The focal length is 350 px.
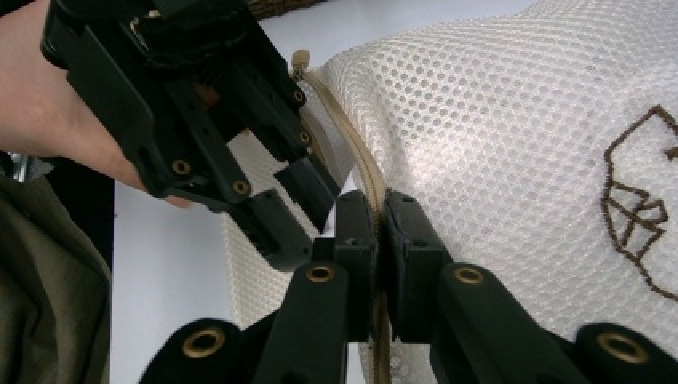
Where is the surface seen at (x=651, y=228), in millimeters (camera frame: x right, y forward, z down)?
(144, 159, 17)

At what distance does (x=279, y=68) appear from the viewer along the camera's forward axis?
6.60 inches

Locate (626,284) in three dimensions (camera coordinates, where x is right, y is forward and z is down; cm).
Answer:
(13.1, 15.7, 4.2)

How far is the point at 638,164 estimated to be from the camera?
16.4 centimetres

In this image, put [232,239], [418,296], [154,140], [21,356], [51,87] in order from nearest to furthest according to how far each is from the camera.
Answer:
[418,296], [154,140], [51,87], [232,239], [21,356]

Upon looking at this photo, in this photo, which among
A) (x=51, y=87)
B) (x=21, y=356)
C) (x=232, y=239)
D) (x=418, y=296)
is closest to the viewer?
(x=418, y=296)

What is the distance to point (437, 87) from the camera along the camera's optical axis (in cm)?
17.0

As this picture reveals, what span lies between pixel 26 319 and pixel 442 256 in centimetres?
38.6

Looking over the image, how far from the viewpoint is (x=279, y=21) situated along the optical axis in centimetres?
31.3

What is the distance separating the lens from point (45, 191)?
1.229ft

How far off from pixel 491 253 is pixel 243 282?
144 mm

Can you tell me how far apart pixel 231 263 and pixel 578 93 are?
0.214 meters

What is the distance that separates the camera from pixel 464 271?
0.233ft

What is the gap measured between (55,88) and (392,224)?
159 mm

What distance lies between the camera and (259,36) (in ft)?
0.537

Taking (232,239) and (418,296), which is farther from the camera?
(232,239)

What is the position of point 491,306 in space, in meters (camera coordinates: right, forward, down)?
(0.027, 0.060, 0.020)

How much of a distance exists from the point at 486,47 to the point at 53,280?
1.303ft

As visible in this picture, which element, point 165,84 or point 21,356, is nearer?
point 165,84

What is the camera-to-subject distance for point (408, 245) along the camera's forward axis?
76mm

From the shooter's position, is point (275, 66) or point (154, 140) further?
point (275, 66)

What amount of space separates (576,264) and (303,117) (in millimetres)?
150

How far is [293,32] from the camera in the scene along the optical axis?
30.5 centimetres
